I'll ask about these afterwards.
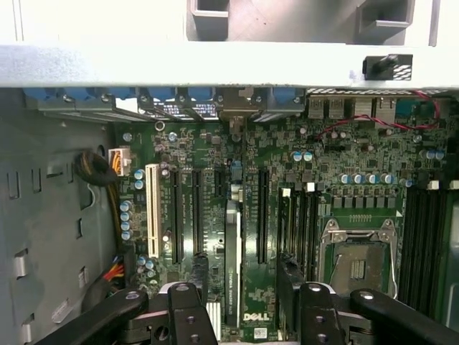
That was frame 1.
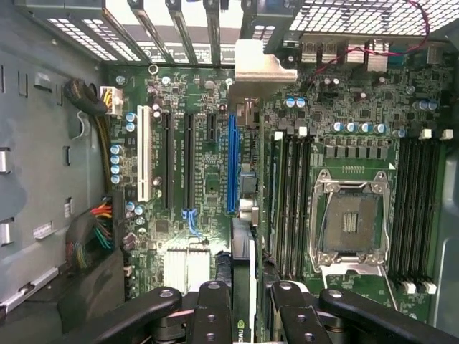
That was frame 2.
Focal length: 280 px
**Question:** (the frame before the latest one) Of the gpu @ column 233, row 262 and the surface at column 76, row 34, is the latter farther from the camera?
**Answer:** Yes

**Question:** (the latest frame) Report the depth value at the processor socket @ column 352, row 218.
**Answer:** 0.274 metres

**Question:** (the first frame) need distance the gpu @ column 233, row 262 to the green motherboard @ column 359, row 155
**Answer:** 0.157 metres

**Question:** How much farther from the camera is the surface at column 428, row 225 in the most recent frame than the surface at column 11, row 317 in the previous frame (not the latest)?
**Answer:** 0.131 metres

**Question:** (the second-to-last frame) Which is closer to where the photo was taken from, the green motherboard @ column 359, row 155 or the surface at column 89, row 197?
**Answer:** The surface at column 89, row 197

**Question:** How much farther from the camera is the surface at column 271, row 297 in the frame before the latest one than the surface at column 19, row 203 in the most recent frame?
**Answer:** 0.121 metres

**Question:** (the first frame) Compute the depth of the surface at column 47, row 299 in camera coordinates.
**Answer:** 0.172 metres

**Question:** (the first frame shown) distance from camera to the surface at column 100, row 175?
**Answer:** 0.208 metres

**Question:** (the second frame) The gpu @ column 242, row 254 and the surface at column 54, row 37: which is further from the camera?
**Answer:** The surface at column 54, row 37

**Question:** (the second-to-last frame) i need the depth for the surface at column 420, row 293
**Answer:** 0.280 metres

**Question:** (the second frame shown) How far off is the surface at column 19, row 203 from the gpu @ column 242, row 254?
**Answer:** 0.131 metres

